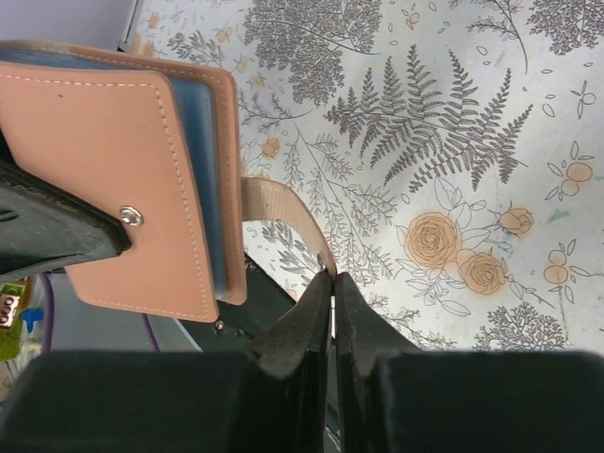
* **the spot at pixel x=20, y=346 depth from viewpoint:** 30.3 inches
* **the spot at pixel x=194, y=200 depth from viewpoint:** 5.4 inches
* **the spot at pixel x=142, y=227 depth from viewpoint:** 5.9 inches
* **the spot at pixel x=386, y=340 depth from viewpoint:** 3.2 inches
* **the spot at pixel x=456, y=58 depth from viewpoint:** 10.5 inches
* **the spot at pixel x=408, y=223 depth from viewpoint:** 11.4 inches
